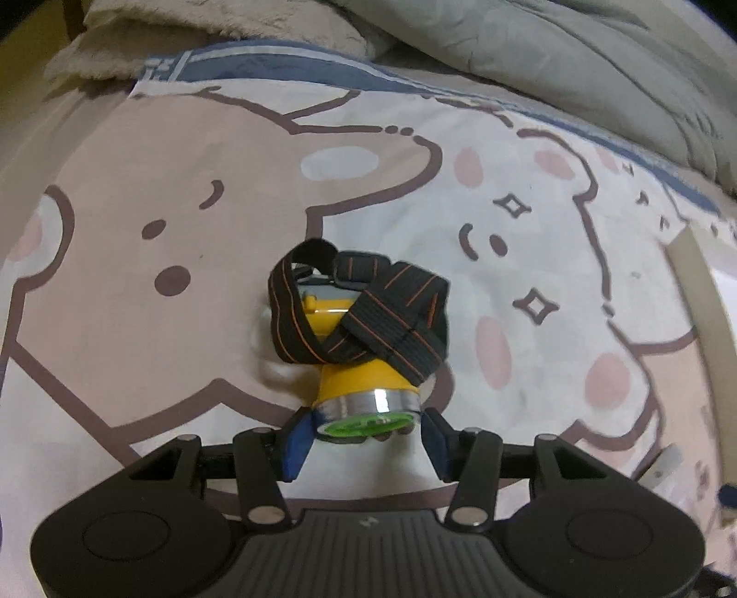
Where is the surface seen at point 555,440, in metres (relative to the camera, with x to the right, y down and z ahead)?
(0.057, 0.032, 0.089)

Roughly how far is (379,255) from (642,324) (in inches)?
9.88

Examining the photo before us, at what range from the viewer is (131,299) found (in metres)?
0.178

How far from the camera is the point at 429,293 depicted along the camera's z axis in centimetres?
14.4

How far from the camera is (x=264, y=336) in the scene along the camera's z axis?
0.627 ft

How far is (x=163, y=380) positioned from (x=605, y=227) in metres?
0.389

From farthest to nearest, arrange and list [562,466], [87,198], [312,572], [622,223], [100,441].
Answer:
[622,223] → [87,198] → [100,441] → [562,466] → [312,572]

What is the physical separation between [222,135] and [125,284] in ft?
0.550

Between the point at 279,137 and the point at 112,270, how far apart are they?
0.601 ft

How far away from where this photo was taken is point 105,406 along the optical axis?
0.484 feet

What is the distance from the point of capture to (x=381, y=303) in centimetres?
14.0

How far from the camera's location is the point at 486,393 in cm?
19.6

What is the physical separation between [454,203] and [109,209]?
277mm

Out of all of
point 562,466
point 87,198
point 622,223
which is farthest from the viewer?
point 622,223

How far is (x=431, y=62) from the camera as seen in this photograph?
41.9 cm

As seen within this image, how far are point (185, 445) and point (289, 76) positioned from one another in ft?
1.247

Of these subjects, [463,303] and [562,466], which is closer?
[562,466]

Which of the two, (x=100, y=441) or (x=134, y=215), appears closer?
(x=100, y=441)

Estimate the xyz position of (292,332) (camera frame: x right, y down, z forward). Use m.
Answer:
(-0.031, -0.001, 0.139)

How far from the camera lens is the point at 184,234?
208 mm

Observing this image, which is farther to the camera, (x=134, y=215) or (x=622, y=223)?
(x=622, y=223)

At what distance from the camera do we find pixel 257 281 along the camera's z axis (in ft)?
0.677

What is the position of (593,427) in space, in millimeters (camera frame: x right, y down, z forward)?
(151, 61, 189)
